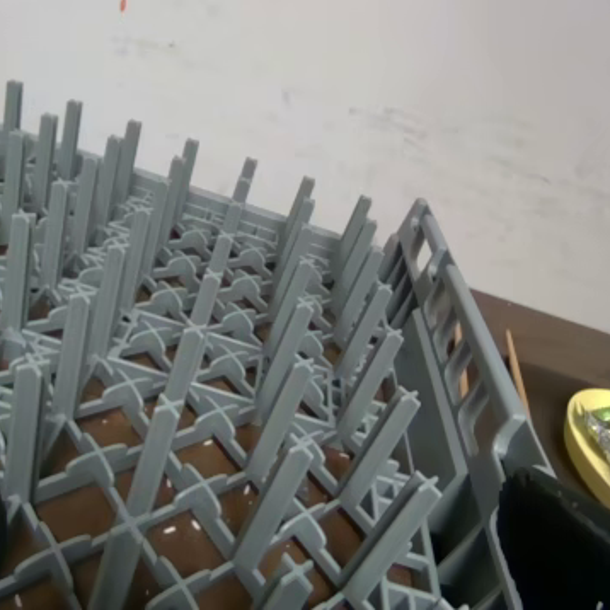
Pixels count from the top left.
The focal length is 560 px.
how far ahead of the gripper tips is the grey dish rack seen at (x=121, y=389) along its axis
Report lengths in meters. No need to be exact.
In the pointing direction, the distance still to close between the jaws and the grey dish rack seen at (x=121, y=389) is 0.19 m.

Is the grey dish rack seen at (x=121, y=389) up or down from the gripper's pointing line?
To aim directly at the grey dish rack seen at (x=121, y=389), the end effector must shift, in its own frame, down.

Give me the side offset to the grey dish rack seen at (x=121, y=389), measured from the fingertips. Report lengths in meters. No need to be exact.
The side offset from the fingertips to the grey dish rack seen at (x=121, y=389) works out to 0.07 m left.

